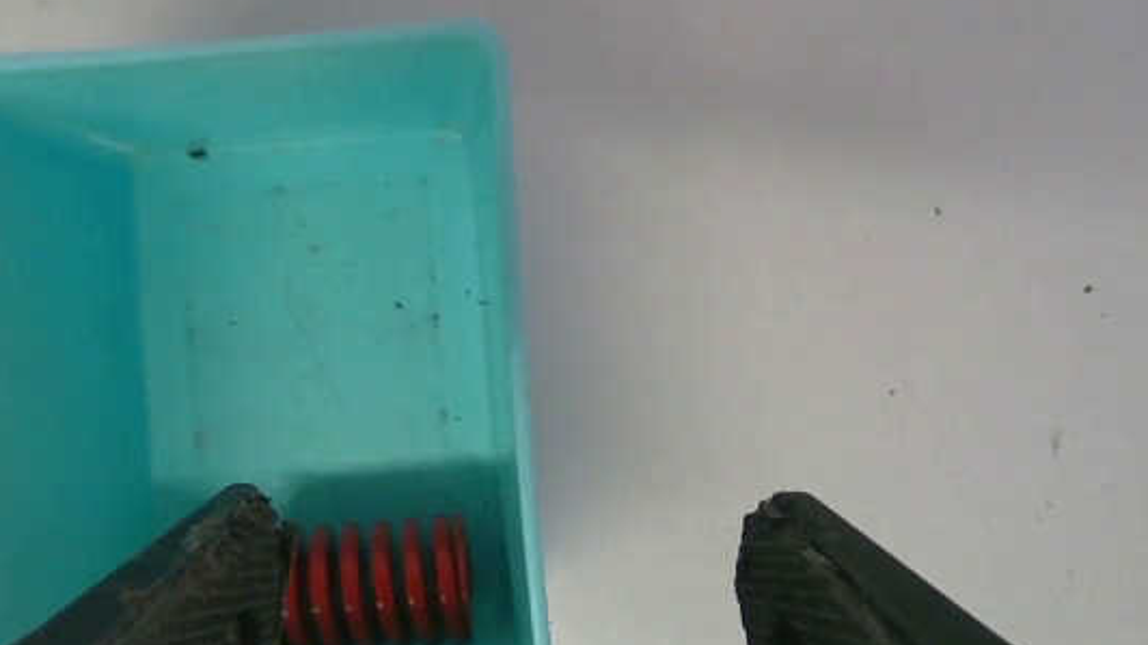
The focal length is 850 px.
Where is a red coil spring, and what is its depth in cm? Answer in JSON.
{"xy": [346, 602], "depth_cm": 19.7}
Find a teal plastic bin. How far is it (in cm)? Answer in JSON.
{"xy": [234, 253], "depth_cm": 22.5}
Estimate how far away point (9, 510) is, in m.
0.17
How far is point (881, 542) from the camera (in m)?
0.23
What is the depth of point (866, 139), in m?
0.23
